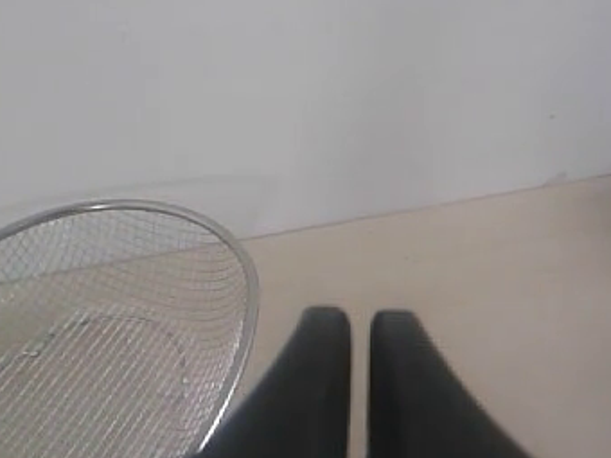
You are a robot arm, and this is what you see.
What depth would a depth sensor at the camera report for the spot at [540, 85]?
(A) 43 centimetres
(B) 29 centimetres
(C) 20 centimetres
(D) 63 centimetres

D

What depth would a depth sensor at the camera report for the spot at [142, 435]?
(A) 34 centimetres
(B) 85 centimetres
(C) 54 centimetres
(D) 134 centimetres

C

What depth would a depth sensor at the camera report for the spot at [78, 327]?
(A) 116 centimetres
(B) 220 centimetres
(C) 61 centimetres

C

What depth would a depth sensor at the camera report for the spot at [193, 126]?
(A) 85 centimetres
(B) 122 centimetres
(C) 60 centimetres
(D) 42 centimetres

C

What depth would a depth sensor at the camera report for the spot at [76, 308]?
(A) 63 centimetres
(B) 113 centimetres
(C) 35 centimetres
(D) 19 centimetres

A

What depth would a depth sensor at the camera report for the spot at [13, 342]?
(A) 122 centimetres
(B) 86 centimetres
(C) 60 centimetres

C

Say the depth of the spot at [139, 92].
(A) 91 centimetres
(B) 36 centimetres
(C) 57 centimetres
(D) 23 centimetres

C

